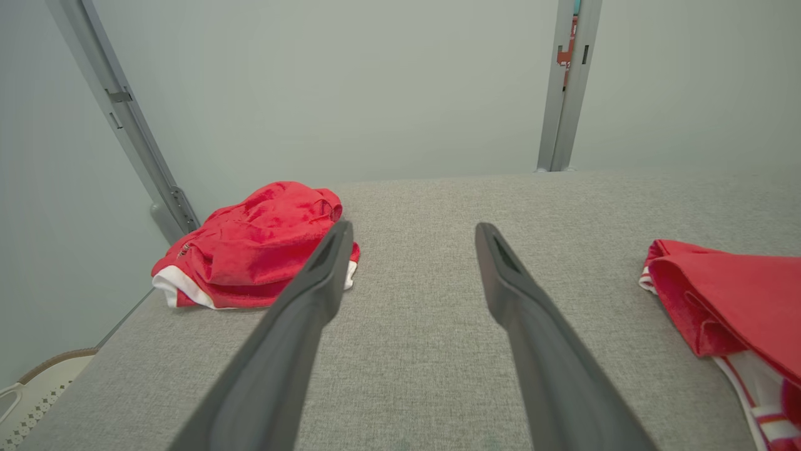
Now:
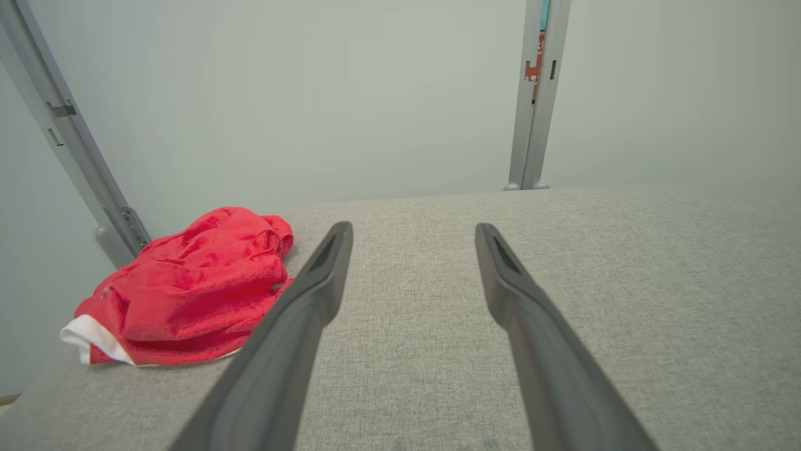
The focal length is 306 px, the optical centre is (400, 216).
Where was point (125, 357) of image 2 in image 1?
[206, 301]
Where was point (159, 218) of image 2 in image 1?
[202, 198]
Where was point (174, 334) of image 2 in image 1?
[252, 280]
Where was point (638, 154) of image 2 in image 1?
[671, 140]
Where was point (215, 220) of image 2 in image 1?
[271, 193]
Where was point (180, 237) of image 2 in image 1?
[242, 206]
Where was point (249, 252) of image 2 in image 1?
[307, 217]
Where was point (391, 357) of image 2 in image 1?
[435, 305]
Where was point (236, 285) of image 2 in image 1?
[301, 242]
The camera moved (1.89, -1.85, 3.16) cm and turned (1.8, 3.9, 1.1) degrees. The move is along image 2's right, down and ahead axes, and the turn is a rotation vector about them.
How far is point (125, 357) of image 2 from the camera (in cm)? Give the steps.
Match in image 1: (206, 301)
Lens distortion: too large to triangulate
Estimated depth ≈ 21.6 cm
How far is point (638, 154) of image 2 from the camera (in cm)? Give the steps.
Match in image 1: (671, 140)
Lens distortion: too large to triangulate
Estimated depth ≈ 67.6 cm
